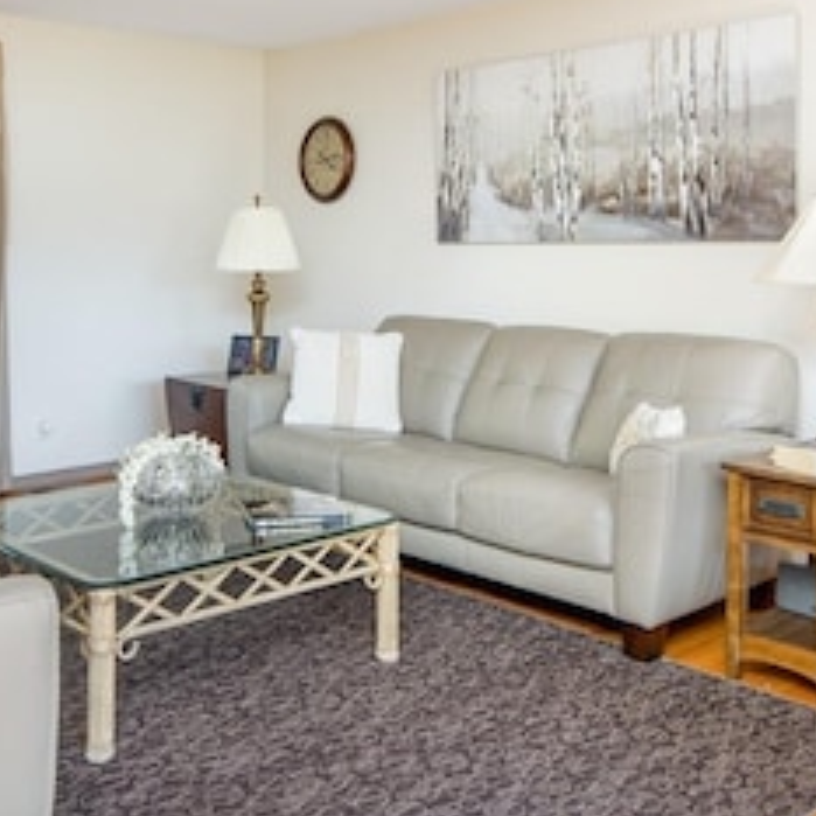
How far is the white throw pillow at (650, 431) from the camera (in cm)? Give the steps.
Edge pixels: (608, 452), (686, 414)
Real size: about 27.1 cm
Size in the image = sqrt((686 - 608)^2 + (452 - 414)^2) = 87 px
Focal length: about 1110 px
Depth = focal length * real size / size in the image = 1110 * 27.1 / 87 = 345.8 cm
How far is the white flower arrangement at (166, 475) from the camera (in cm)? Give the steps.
Edge pixels: (116, 480), (228, 480)
Real size: about 31.7 cm
Size in the image = 228 - 116 = 112 px
Depth = focal length * real size / size in the image = 1110 * 31.7 / 112 = 314.2 cm
